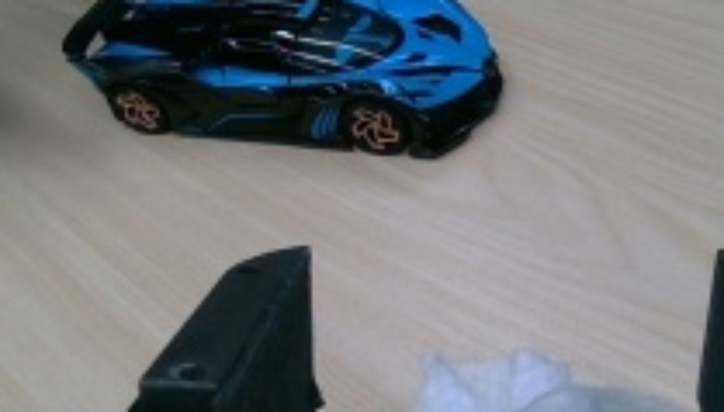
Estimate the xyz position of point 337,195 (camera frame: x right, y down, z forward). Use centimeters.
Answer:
(-0.7, -0.3, 24.0)

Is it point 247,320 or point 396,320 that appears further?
point 396,320

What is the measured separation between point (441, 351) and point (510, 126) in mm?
93

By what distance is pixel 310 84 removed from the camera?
0.812 feet

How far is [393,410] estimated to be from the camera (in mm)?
181

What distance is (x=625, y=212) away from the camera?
21.2 cm

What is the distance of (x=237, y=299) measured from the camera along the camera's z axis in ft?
0.279

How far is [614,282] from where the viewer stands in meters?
0.195

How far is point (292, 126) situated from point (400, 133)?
0.038m

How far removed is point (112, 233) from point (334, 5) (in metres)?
0.110

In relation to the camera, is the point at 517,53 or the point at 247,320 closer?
the point at 247,320

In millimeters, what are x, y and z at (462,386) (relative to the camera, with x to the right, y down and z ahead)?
(25, 44, 180)

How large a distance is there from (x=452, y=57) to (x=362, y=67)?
3.1 centimetres

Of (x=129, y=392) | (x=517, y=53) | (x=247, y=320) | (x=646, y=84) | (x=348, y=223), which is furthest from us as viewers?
(x=517, y=53)

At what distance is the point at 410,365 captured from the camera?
0.189 metres

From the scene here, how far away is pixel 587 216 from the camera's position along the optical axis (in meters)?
0.214

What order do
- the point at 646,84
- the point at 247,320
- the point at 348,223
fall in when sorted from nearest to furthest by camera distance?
the point at 247,320 < the point at 348,223 < the point at 646,84

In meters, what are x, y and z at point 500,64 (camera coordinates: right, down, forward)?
(0.052, -0.052, 0.277)

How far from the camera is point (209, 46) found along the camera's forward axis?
0.269m

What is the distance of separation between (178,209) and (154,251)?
1.8 cm

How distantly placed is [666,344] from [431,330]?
59mm

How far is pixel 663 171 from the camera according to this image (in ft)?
0.727

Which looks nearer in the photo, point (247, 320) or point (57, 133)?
point (247, 320)
